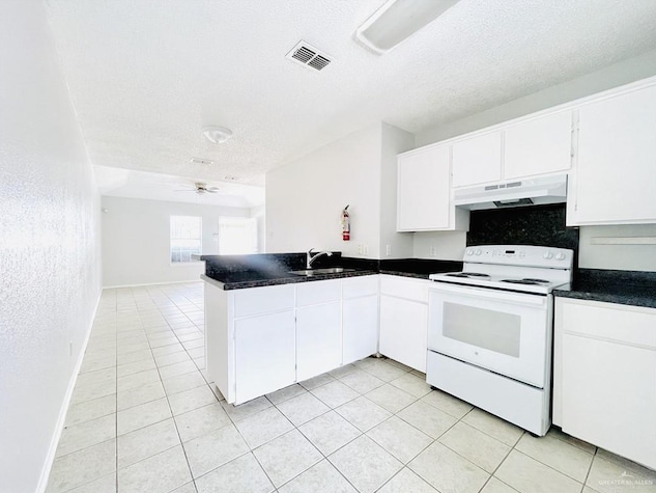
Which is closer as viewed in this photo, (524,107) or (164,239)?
(524,107)

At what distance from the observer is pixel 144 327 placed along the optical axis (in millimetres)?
3925

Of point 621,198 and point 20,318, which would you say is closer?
point 20,318

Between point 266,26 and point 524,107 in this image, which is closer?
point 266,26

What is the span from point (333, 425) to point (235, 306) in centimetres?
106

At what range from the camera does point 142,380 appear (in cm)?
244

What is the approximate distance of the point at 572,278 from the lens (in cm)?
210

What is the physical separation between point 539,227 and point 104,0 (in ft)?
11.0

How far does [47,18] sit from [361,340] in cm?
319

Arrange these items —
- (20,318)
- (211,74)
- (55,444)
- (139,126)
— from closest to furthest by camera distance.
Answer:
(20,318) < (55,444) < (211,74) < (139,126)

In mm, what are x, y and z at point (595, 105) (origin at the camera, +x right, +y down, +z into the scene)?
(1787, -941, 1814)

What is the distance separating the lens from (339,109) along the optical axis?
267cm

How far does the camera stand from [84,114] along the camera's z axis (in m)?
2.71

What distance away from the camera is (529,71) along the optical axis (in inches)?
82.2

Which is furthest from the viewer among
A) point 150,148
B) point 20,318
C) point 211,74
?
point 150,148

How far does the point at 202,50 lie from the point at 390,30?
1254mm

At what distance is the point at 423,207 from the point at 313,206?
5.22 ft

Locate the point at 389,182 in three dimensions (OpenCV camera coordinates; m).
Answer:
(0.67, -0.71, 2.98)

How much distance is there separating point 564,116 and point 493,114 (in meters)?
0.81

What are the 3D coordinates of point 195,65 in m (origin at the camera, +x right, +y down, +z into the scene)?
(-0.99, -1.34, 2.01)

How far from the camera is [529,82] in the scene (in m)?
2.24

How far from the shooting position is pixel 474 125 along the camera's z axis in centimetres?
280

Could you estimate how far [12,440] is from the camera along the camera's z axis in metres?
1.02
